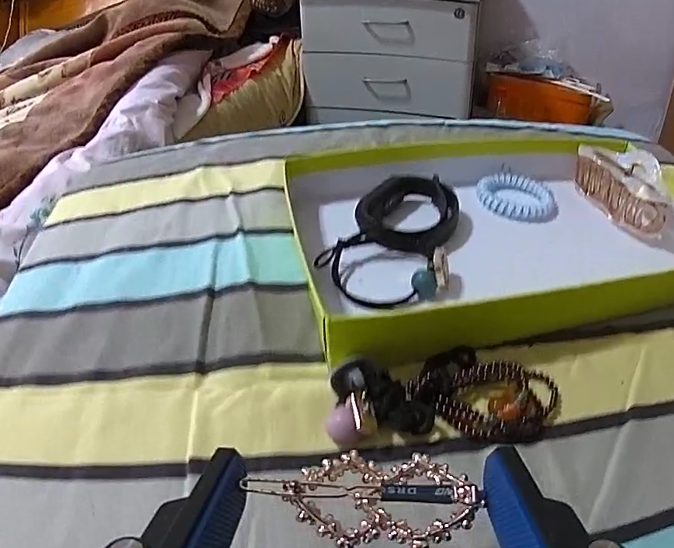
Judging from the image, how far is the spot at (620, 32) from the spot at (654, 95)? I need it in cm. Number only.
22.7
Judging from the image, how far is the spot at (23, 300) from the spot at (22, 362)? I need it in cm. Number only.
5.7
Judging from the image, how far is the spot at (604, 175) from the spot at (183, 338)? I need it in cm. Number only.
28.3
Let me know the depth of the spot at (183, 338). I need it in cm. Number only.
22.3
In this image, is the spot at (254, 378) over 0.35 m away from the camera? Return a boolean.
False
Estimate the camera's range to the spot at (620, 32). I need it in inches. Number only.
43.7
